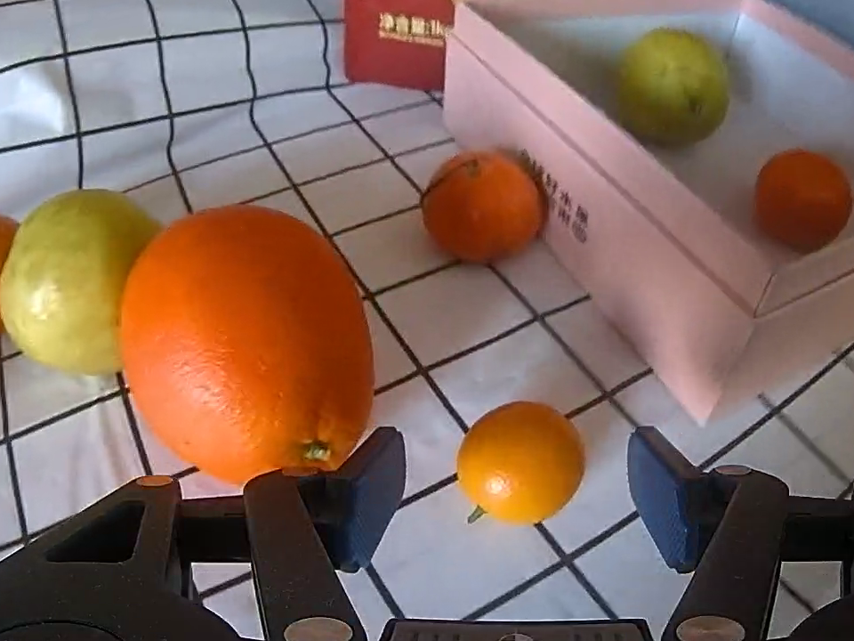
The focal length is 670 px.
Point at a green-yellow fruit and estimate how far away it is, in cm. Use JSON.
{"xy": [66, 293], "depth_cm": 16.1}
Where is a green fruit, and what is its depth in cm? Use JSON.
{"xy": [672, 85], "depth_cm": 30.0}
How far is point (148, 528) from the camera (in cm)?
7.4
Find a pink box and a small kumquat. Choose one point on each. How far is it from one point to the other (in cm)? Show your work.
Pink box: at (735, 298), depth ≈ 18.1 cm
Small kumquat: at (520, 462), depth ≈ 16.3 cm
Difference in the image plane ≈ 7.3 cm
Depth difference = 18.1 - 16.3 = 1.8 cm
Total distance = √(difference in the image plane² + depth difference²) = √(7.3² + 1.8²) = 7.5 cm
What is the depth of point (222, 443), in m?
0.14
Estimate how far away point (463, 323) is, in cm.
23.4
